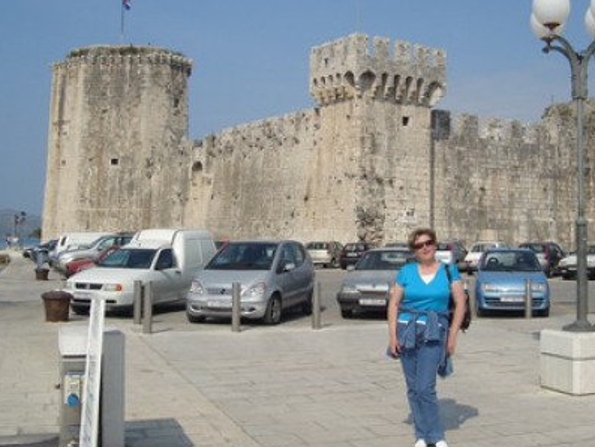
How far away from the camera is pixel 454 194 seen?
113 ft

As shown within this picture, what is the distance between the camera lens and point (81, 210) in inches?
1784

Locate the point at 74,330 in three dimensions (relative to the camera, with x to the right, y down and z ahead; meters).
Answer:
(-1.52, 0.73, 5.87)

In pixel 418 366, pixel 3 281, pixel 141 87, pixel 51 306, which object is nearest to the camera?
pixel 418 366

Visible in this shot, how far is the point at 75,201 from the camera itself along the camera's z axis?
45490mm

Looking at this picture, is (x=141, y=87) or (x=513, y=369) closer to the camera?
(x=513, y=369)

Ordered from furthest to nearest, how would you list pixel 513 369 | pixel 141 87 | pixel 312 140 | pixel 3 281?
1. pixel 141 87
2. pixel 312 140
3. pixel 3 281
4. pixel 513 369

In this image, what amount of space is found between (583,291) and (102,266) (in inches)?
420

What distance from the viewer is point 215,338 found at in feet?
39.8

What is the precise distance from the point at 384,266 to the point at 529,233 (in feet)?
76.5

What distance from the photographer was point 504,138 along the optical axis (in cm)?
3658

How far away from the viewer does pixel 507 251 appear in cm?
1681

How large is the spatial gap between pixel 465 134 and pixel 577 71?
25999 mm

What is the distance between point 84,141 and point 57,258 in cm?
1632

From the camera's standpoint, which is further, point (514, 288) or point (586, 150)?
point (586, 150)

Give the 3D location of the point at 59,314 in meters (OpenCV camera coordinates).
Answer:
(-3.89, 1.48, 14.08)

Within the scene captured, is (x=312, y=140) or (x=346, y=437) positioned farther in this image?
(x=312, y=140)

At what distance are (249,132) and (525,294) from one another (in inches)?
990

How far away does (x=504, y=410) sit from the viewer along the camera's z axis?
7.25m

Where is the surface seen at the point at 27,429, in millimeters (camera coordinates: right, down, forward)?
(-2087, 1593, 6731)

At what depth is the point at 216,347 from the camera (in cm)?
1126

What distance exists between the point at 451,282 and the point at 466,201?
97.3ft

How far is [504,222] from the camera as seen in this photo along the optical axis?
3647 cm
